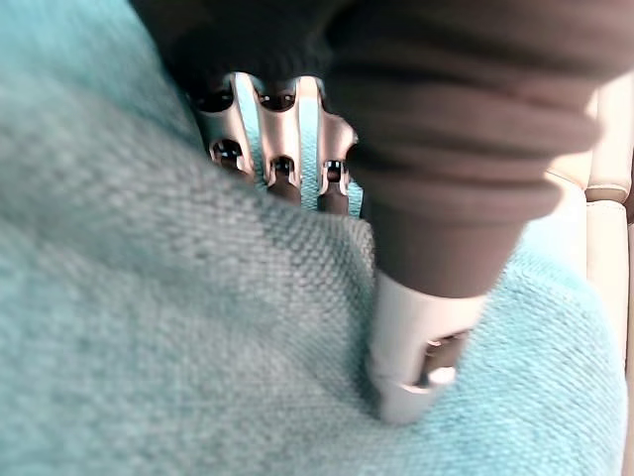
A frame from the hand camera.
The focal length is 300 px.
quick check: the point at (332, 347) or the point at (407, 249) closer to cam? the point at (407, 249)
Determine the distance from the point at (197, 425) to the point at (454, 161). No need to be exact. 9 cm
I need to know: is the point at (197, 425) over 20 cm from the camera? nope
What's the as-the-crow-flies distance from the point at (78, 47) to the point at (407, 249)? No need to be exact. 10 cm
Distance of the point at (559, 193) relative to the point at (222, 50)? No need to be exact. 10 cm
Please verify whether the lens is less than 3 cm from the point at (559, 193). nope
